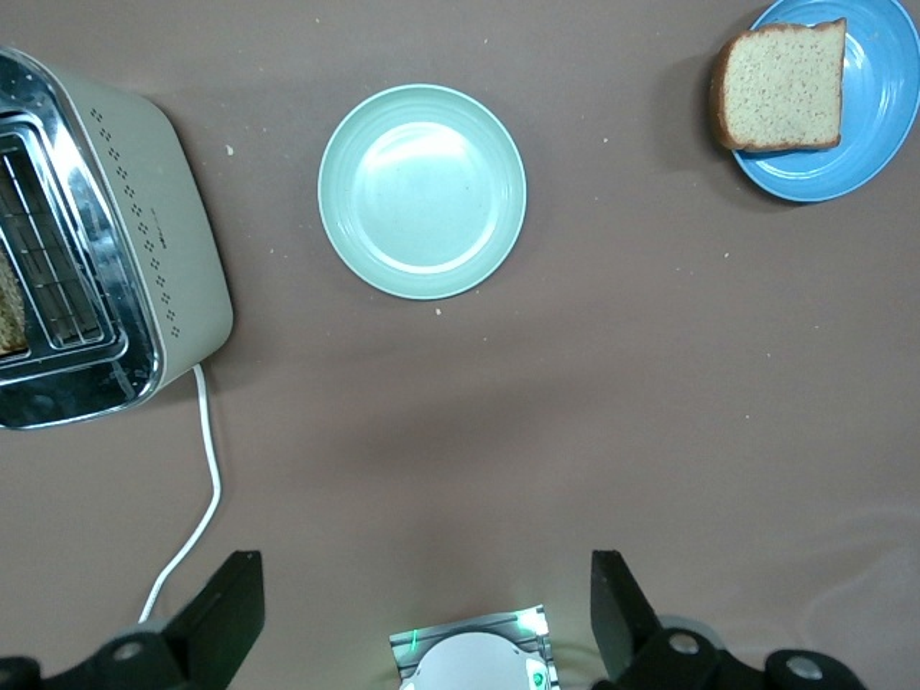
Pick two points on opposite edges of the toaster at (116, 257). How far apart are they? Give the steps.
Actual span ≈ 24.8 cm
Endpoints: (116, 89), (116, 410)
Span in pixels = 410 - 89 = 321 px
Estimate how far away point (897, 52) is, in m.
0.538
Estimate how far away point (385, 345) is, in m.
0.592
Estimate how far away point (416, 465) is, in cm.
63.1
